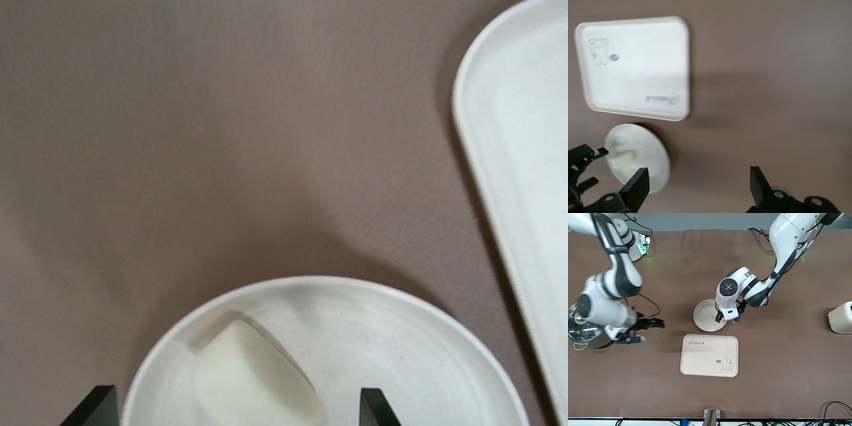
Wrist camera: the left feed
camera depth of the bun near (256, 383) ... 21.2 centimeters.
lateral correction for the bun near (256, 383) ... 0.6 centimeters right.
